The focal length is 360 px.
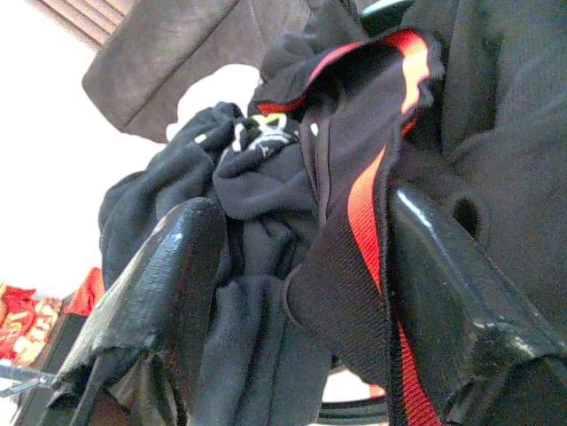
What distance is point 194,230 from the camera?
0.080 meters

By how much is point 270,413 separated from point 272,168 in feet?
0.424

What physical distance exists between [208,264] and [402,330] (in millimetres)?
48

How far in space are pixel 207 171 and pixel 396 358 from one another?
186 millimetres

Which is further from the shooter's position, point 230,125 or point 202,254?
point 230,125

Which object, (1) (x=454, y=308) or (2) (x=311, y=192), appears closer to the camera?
(1) (x=454, y=308)

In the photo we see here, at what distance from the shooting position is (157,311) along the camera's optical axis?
5.9 cm

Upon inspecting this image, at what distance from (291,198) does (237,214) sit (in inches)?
1.22

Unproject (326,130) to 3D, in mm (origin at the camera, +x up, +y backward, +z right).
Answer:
(45, -199, 24)

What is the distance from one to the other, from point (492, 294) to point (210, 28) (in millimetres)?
1011

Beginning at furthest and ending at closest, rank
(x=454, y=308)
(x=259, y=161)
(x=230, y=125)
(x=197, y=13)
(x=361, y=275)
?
(x=197, y=13)
(x=230, y=125)
(x=259, y=161)
(x=361, y=275)
(x=454, y=308)

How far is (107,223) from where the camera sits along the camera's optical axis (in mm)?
248

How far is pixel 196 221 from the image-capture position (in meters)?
0.083

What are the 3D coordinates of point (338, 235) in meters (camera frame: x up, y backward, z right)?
(-0.007, -0.103, 0.016)

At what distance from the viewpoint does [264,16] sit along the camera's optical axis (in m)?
0.874

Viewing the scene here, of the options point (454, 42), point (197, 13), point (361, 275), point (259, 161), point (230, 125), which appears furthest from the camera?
point (197, 13)

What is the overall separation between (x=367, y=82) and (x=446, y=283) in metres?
0.158

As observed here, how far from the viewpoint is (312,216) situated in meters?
0.193

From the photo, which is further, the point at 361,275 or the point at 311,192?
the point at 311,192

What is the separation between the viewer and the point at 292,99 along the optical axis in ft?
0.766

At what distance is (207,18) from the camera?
90.5cm

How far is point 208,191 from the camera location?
23.3cm

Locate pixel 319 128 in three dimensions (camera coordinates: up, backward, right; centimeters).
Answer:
(4.8, -20.6, 2.1)
